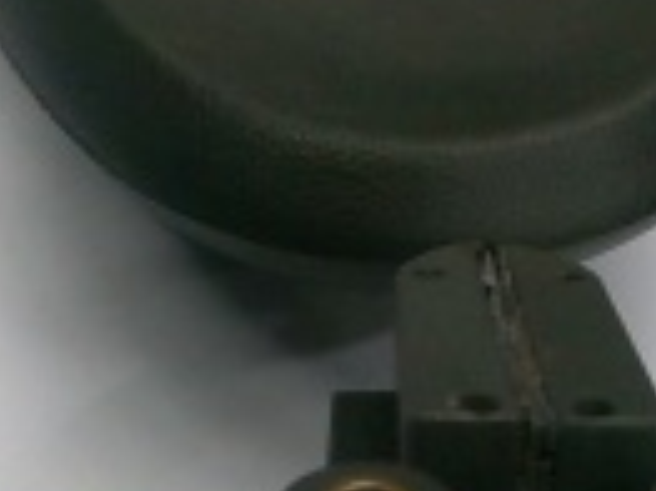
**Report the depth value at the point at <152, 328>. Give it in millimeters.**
Somewhere near 139 mm.

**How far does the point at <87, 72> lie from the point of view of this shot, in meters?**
Close to 0.106 m.

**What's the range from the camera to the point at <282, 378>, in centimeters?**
I'd say 13.5 cm.

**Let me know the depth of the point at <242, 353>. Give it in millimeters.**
137 mm, roughly.

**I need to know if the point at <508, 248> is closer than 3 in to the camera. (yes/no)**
No.

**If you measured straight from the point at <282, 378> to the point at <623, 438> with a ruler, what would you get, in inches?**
Close to 2.5 in.

